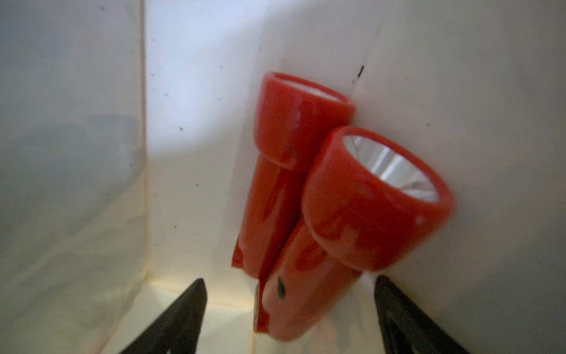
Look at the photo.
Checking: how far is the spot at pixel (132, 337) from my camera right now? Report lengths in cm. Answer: 14 cm
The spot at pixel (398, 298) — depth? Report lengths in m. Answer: 0.08 m
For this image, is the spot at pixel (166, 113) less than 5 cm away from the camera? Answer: no
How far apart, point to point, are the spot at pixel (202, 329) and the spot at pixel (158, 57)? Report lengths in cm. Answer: 18 cm
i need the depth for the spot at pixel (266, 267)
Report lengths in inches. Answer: 4 in
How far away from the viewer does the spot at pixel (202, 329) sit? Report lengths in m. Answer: 0.16 m
